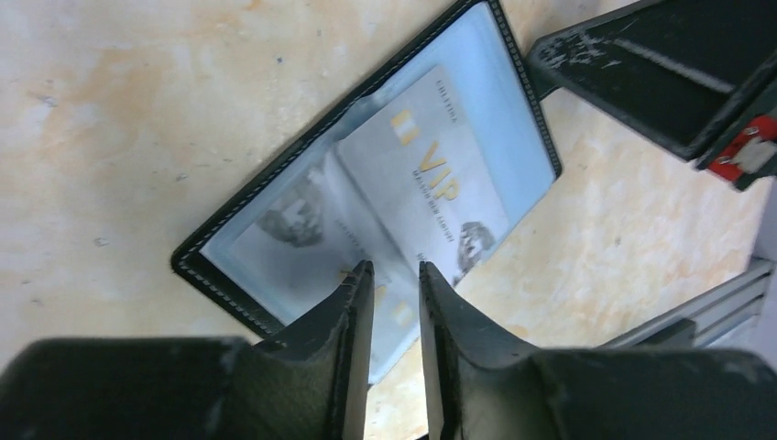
Q: Please say distance from gripper finger tip until the black bifold card holder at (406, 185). I need it in mm. Number only.
A: 33
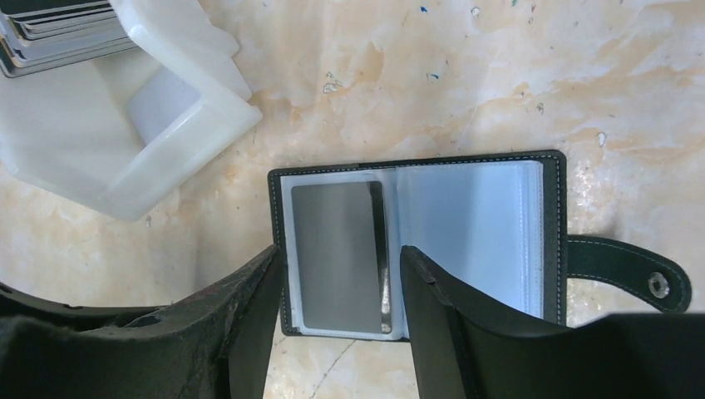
Q: Please say distance from gripper finger tip until the card holder at (473, 208). I need it in mm. Number only.
A: 76
